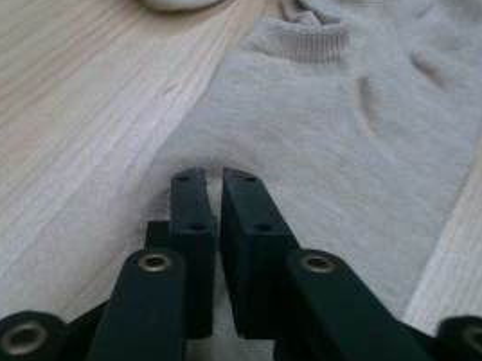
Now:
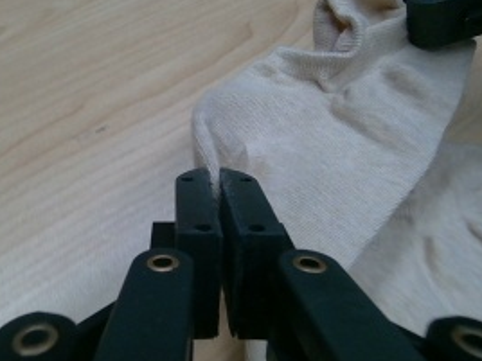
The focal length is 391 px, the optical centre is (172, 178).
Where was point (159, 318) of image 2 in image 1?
on the gripper
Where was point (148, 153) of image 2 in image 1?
[8, 28]
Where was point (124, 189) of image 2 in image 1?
out of view
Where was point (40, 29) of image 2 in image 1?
out of view
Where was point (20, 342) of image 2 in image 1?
on the gripper
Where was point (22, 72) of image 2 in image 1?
out of view
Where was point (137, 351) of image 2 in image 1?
on the gripper
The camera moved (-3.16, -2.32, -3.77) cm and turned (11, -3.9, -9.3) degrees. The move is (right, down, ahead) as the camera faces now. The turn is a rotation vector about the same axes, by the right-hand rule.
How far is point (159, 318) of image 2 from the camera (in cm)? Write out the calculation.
In image 1: it moves with the camera, so can't triangulate
Depth by eye ≈ 5.8 cm
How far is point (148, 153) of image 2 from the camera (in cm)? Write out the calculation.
In image 1: (8, 28)
Lens distortion: small
Without the rotation = (8, 28) rotated by (-11, 3.9, 9.3) degrees = (65, 91)
Shift in x = 65 - 148 = -83 px
Pixels from centre = 65 - 172 = -107 px
Depth = (focal length * move right - pixels from centre * move ahead) / shift = (391 * (-3.16) - (-107) * (-3.77)) / (-83) = (-1235.56 - 403.39) / (-83) = -1638.95 / (-83) = 19.7 cm
